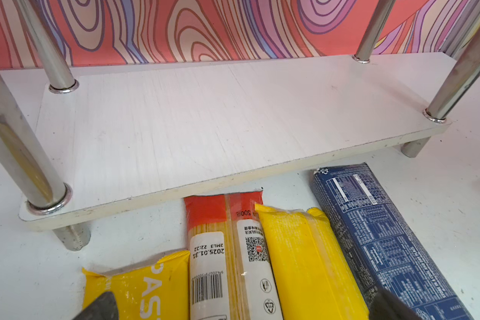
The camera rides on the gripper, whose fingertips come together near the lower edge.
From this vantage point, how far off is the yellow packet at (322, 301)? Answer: 21.4 cm
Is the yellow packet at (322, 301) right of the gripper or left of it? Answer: right
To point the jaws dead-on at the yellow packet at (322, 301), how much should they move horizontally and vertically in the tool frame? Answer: 6.9 cm right, then 10.7 cm down
